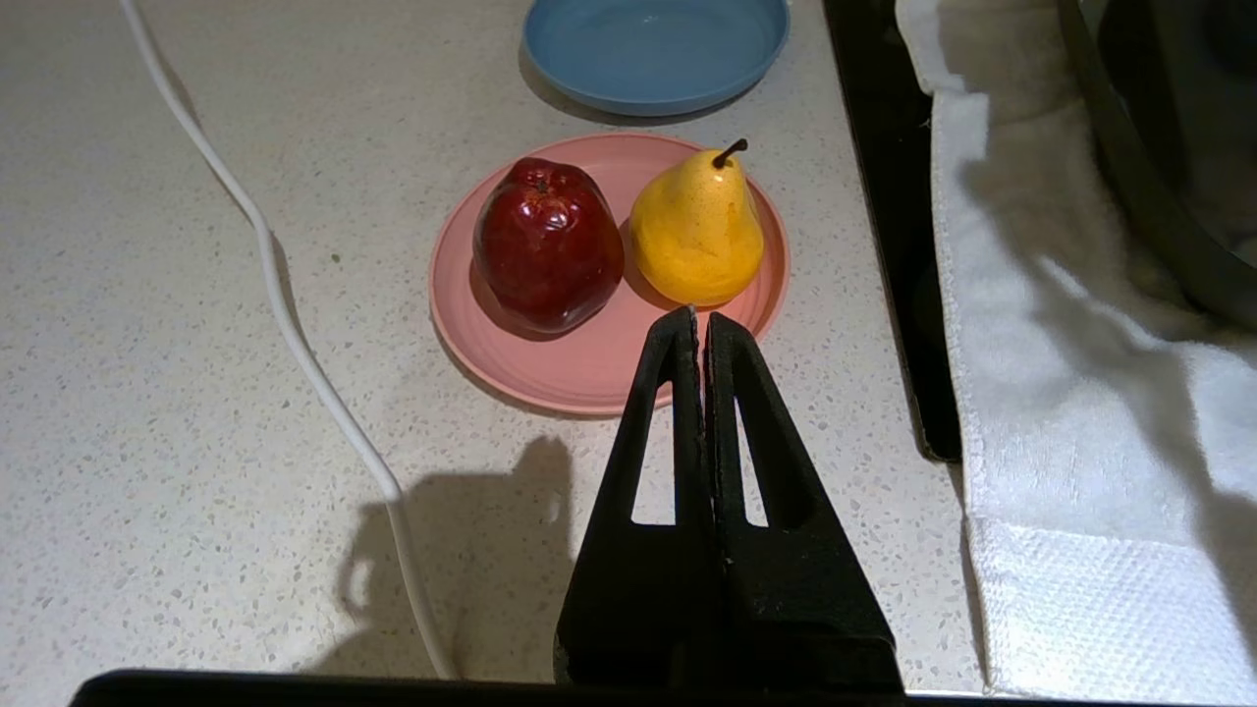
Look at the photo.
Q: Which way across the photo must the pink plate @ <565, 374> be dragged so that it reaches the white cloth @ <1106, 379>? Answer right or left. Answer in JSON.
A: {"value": "right"}
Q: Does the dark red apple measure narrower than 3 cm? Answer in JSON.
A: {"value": false}
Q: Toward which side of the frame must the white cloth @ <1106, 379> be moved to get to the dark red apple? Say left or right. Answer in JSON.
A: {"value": "left"}
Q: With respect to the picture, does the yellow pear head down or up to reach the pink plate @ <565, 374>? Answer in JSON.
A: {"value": "down"}
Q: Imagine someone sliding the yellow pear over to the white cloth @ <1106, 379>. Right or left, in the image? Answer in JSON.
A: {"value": "right"}
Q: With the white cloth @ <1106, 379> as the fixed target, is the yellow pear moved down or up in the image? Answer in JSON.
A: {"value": "down"}
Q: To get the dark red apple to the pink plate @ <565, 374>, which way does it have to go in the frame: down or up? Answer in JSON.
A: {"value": "down"}
